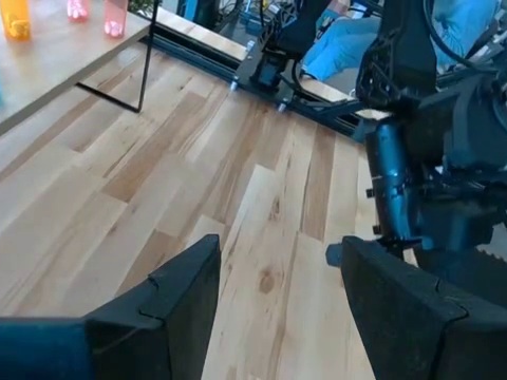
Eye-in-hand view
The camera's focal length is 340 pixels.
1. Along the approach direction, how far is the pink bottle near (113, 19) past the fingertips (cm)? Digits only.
33.4
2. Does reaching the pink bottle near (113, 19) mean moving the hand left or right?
left
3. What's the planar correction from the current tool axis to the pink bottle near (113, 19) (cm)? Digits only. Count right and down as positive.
[-17.4, -10.9]
